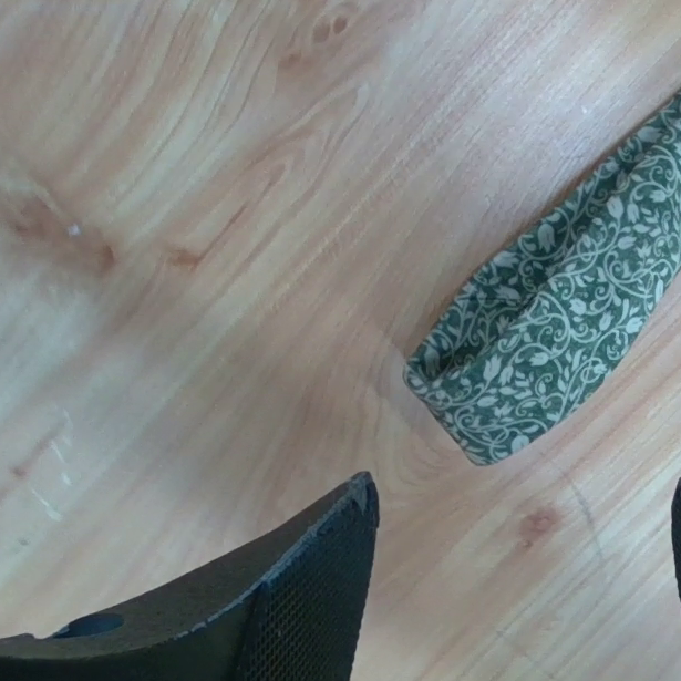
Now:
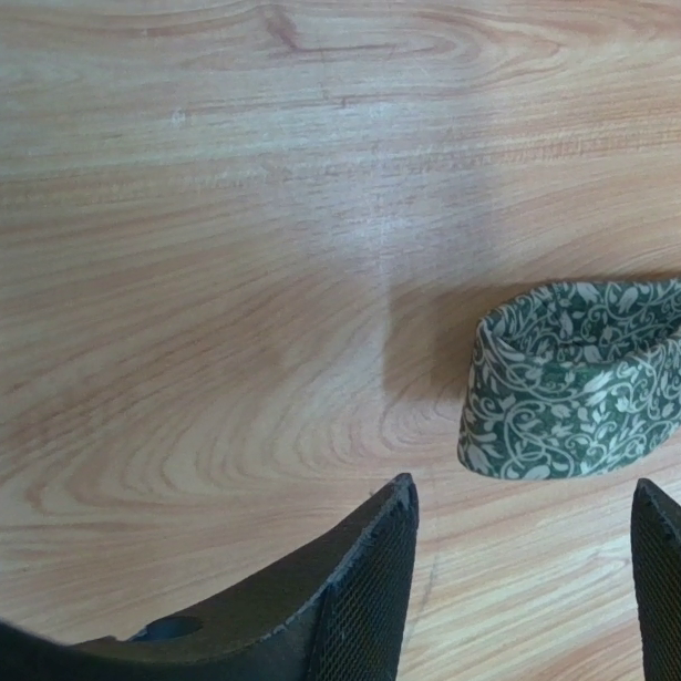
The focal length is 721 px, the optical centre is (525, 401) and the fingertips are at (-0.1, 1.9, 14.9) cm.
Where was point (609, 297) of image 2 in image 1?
[527, 248]
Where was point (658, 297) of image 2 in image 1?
[574, 212]
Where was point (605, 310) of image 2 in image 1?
[532, 260]
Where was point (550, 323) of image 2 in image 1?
[491, 305]
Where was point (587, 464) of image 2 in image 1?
[553, 413]
